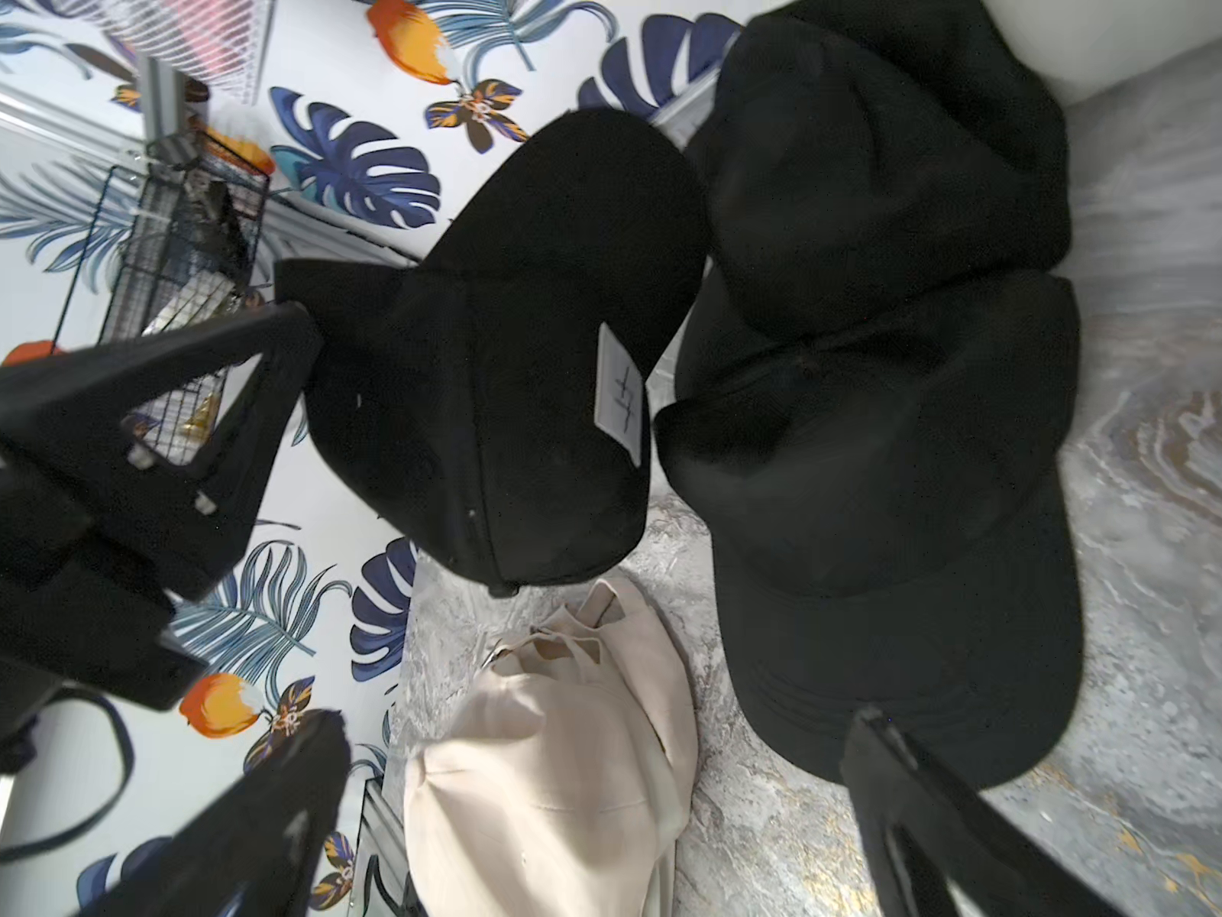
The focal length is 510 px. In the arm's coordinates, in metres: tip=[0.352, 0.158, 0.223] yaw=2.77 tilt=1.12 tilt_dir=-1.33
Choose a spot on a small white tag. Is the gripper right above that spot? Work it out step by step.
Small white tag: at (620, 395)
Spot straight below the gripper: (971, 700)
Offset right in the picture ≈ -0.071 m
Offset up in the picture ≈ 0.116 m
Picture right, in the arm's axes = (cos(yaw), sin(yaw)) = (cos(2.77), sin(2.77)) = (-0.932, 0.363)
Picture up, in the arm's axes = (-sin(yaw), cos(yaw)) = (-0.363, -0.932)
Move = offset right * picture right + offset up * picture up = -0.071 * (-0.932, 0.363) + 0.116 * (-0.363, -0.932) = (0.024, -0.134) m
Target = tip + move = (0.352, 0.158) + (0.024, -0.134) = (0.376, 0.024) m
Length of the move = sqrt(0.024^2 + (-0.134)^2) = 0.136 m
Lined up (within 0.02 m)? 0.136 >= 0.02, so no
